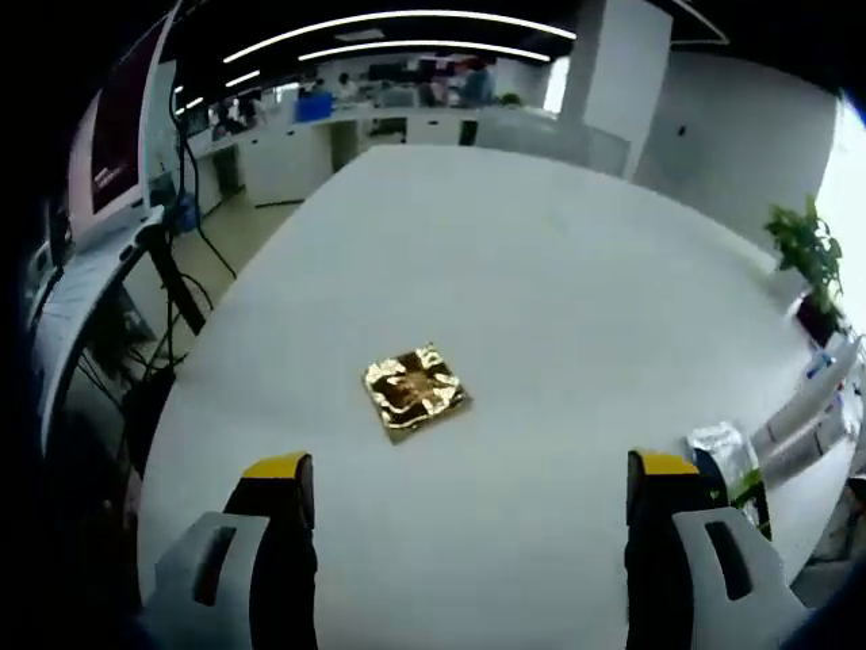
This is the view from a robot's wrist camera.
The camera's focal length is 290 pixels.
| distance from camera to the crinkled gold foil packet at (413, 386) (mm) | 202 |
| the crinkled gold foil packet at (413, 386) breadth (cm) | 6 |
